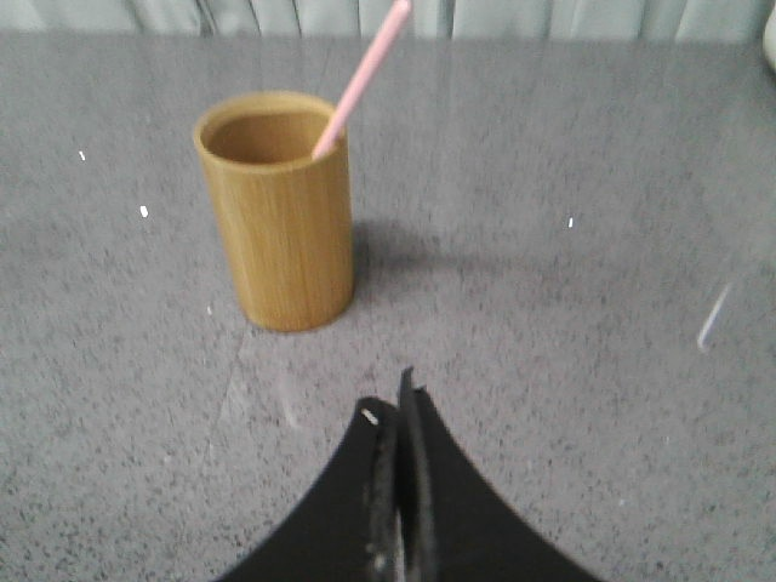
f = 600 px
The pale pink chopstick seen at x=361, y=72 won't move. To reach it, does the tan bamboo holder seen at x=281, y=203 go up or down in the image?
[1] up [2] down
[1] up
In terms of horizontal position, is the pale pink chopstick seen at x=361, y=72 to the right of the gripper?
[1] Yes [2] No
[2] No
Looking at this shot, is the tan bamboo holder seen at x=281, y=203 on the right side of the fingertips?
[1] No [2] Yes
[1] No
